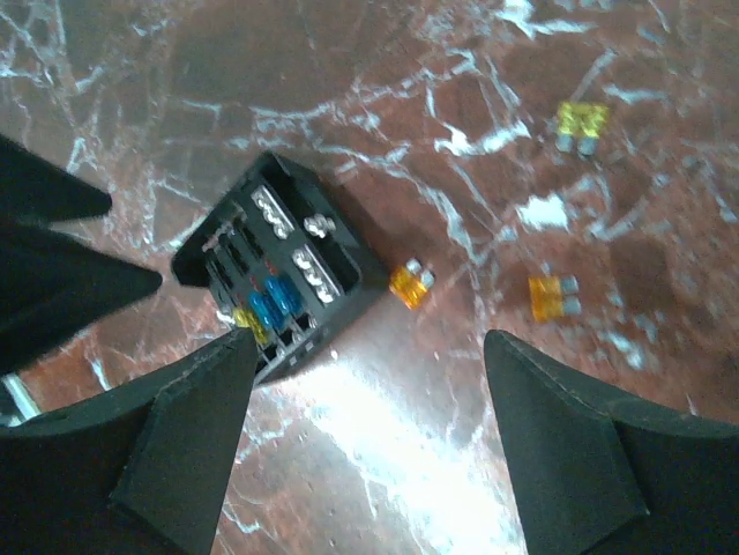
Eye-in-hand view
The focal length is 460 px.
Checking the point at column 589, row 450 against the point at column 450, row 71, the farther from the camera turns out to be the point at column 450, row 71.
In this image, the depth of the point at column 477, row 106 is roughly 0.21 metres.
The range from the camera to the point at column 181, row 32 is 0.28 metres.
The camera sees the point at column 485, row 202 at a depth of 0.20 metres.
The depth of the point at column 539, row 193 is 0.20 metres.
The point at column 181, row 32 and the point at column 450, row 71 sit about 0.18 metres from each other.
Relative to the camera, the point at column 577, row 290 sits at a depth of 0.19 metres.
